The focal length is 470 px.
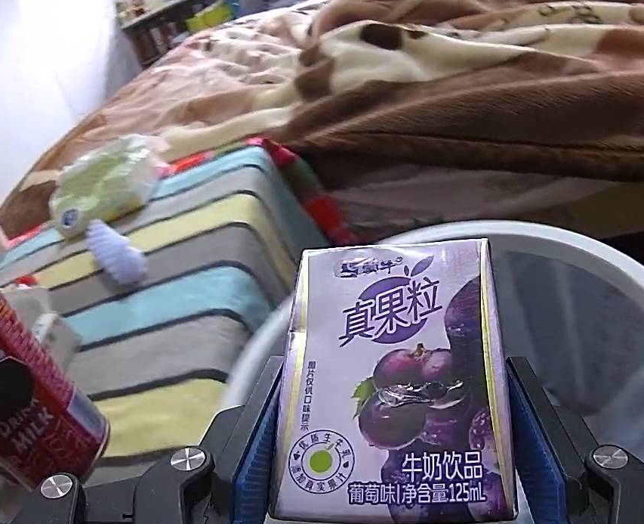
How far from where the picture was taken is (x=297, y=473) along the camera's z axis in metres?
0.09

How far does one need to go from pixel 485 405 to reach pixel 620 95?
51.0 cm

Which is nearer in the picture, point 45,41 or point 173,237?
point 173,237

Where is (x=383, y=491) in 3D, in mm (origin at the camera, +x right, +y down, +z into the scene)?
(11, 45, 82)

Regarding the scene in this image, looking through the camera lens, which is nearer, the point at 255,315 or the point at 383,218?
the point at 255,315

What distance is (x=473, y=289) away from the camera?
0.10m

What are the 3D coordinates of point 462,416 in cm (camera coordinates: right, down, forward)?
(2.7, 3.1, 8.6)

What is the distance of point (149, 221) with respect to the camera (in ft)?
1.48

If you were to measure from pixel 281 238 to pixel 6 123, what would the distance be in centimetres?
167.1

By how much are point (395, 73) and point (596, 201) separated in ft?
1.12

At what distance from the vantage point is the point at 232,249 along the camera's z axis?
0.36 meters

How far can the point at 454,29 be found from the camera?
76.2 centimetres

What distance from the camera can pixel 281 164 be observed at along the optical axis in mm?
515

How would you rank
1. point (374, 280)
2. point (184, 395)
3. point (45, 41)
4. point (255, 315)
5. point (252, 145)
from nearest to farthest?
point (374, 280)
point (184, 395)
point (255, 315)
point (252, 145)
point (45, 41)

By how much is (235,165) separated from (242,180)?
0.128 feet

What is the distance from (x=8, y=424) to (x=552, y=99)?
0.54m

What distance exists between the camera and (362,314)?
4.27 inches

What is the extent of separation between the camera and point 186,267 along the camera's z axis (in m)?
0.36

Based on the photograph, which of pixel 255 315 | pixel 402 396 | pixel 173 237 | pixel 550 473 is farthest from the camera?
pixel 173 237

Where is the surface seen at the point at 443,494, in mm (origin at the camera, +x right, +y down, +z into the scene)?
(22, 44, 78)

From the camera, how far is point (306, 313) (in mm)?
113

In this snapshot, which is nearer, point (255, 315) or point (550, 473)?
point (550, 473)

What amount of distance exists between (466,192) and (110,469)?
1.462 ft
